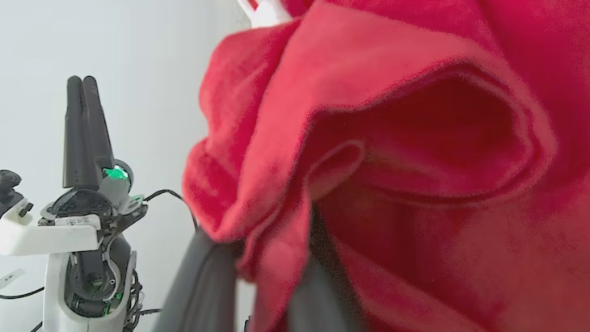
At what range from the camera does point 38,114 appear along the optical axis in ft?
2.337

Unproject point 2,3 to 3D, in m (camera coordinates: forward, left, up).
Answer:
(0.660, 0.546, 0.302)

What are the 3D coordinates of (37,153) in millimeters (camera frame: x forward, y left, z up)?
(722, 502, 24)

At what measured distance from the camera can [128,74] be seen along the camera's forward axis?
75.9cm

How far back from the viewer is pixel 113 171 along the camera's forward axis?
300mm

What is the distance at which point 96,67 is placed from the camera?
2.416ft

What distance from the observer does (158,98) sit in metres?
0.789

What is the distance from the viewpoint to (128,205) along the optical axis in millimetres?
320

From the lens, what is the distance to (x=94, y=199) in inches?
11.30

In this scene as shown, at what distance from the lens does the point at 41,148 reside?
72.3cm

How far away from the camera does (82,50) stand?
2.380 ft

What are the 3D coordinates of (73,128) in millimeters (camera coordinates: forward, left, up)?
(278, 165, 28)
